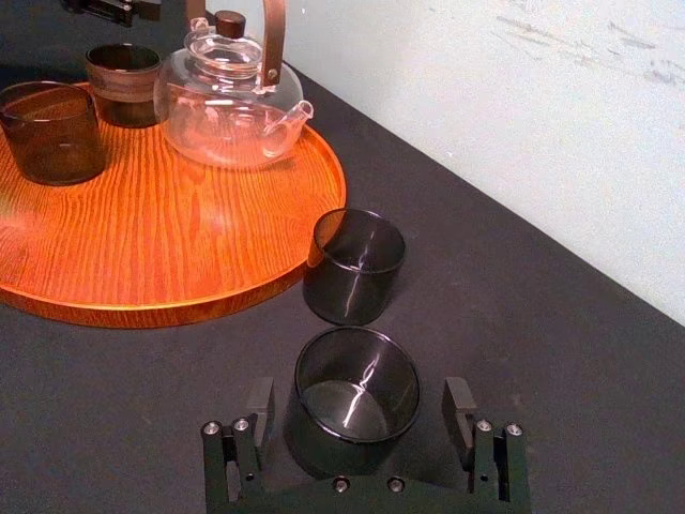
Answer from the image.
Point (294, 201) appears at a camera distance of 38.8 cm.
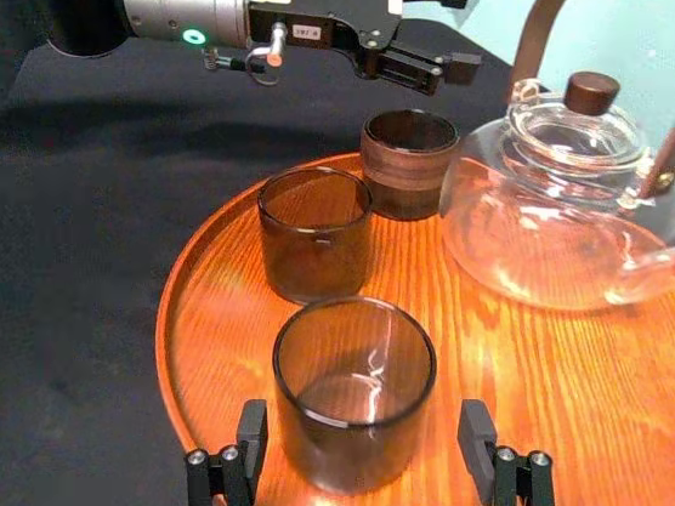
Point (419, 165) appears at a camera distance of 32.7 cm.
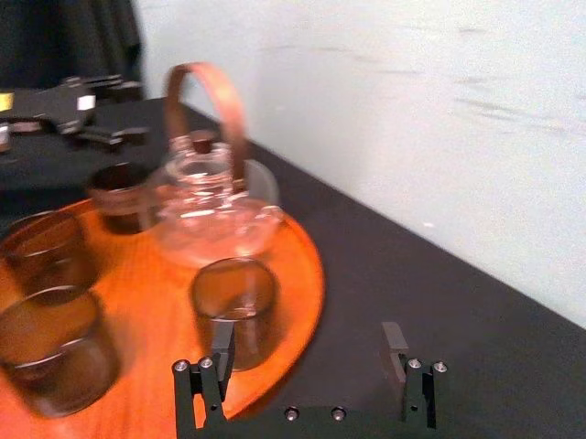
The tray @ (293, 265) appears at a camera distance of 37.2 cm.
